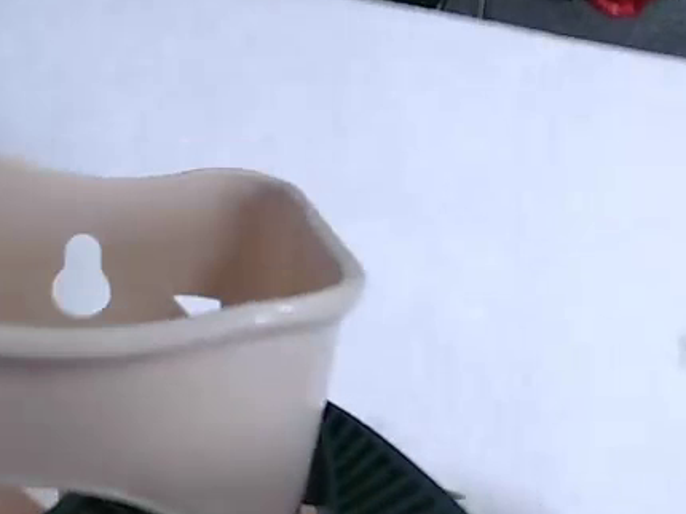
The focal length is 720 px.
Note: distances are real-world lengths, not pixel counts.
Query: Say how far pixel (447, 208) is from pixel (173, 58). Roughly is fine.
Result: 6 inches
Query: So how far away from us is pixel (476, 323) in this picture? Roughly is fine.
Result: 14 inches
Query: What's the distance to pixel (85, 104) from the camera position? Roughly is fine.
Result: 14 inches
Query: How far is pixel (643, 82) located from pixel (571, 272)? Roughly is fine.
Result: 4 inches
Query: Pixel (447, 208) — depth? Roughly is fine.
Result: 14 inches
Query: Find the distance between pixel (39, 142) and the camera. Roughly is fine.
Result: 14 inches
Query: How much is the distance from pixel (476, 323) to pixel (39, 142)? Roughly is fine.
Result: 9 inches
